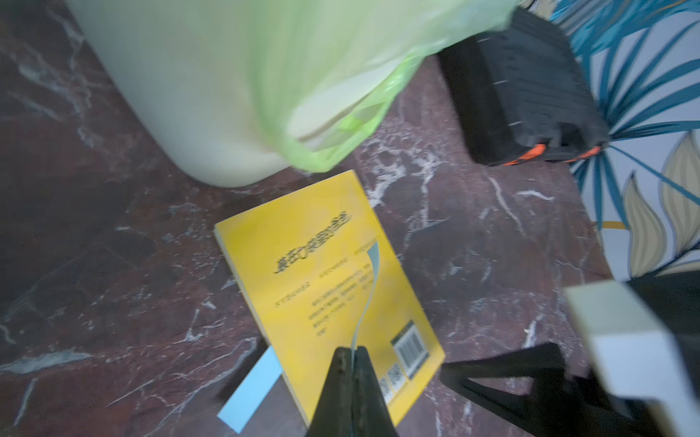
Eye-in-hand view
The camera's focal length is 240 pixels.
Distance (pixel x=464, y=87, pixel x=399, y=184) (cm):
20
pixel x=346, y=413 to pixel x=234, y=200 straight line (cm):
19
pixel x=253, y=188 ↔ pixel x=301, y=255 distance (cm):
8
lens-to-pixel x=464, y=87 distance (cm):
38
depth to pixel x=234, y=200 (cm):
22
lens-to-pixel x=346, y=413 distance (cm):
6
